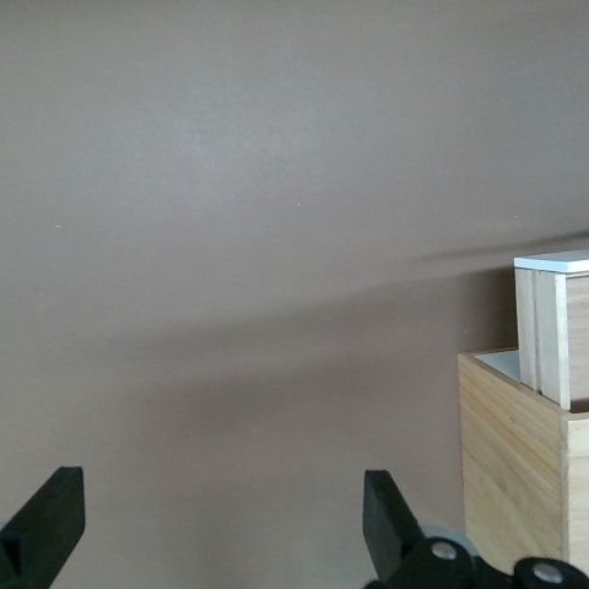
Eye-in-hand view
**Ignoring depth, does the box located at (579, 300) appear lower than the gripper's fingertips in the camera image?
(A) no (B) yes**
A

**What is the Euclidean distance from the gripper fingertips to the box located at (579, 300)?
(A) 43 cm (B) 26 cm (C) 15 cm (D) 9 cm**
A

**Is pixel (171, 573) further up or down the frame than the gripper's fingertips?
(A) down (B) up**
A

